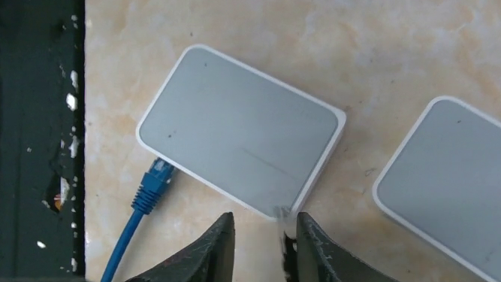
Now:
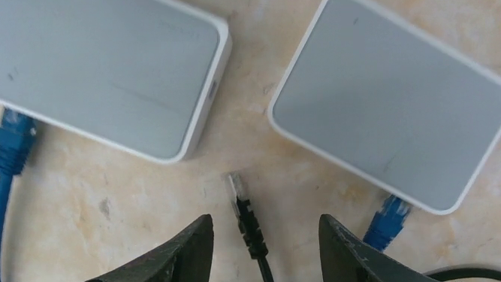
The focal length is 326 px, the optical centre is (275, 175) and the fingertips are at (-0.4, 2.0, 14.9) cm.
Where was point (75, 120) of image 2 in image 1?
[207, 174]
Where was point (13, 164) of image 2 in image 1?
[148, 203]
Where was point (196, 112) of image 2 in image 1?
[309, 181]
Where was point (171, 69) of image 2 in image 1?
[294, 144]
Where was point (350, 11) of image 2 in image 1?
[455, 112]
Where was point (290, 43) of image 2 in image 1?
[394, 136]
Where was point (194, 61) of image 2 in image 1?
[314, 139]
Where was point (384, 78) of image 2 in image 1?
[486, 172]
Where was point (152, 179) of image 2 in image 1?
[254, 237]
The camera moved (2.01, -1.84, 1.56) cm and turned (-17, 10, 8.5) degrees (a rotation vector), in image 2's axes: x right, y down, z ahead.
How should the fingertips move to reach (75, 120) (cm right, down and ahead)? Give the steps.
Same point in image 1: (207, 174)
Lens distortion: small
Without the rotation = (207, 174) rotated by (17, -10, -8.5) degrees = (133, 87)
Disparity in x = 133 - 75 = 58 px
Pixels from centre = 133 - 275 = -142 px
Depth = (focal length * move right - pixels from centre * move ahead) / disparity = (326 * 2.01 - (-142) * 1.56) / 58 = (655.26 - (-221.52)) / 58 = 876.78 / 58 = 15.1 cm
Right of the camera = (x - centre x) * depth / focal length = (75 - 275) * 15.1 / 326 = -9.3 cm
Down from the camera = (y - centre y) * depth / focal length = (120 - 175) * 15.1 / 326 = -2.5 cm
From the fingertips = (right, down, depth) - fingertips = (-9.3, -2.5, 15.1) - (-0.4, 2.0, 14.9) = (-8.9, -4.5, 0.2) cm
Between the fingers? no
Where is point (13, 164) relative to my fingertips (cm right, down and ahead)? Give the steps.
Same point in image 1: (148, 203)
Lens distortion: small
Without the rotation = (148, 203) rotated by (17, -10, -8.5) degrees = (74, 129)
Disparity in x = 74 - 13 = 61 px
Pixels from centre = 74 - 275 = -201 px
Depth = (focal length * move right - pixels from centre * move ahead) / disparity = (326 * 2.01 - (-201) * 1.56) / 61 = (655.26 - (-313.56)) / 61 = 968.82 / 61 = 15.9 cm
Right of the camera ≈ -13.0 cm
Down from the camera ≈ -0.6 cm
From the fingertips = (right, down, depth) - fingertips = (-13.0, -0.6, 15.9) - (-0.4, 2.0, 14.9) = (-12.6, -2.6, 1.0) cm
Between the fingers? no
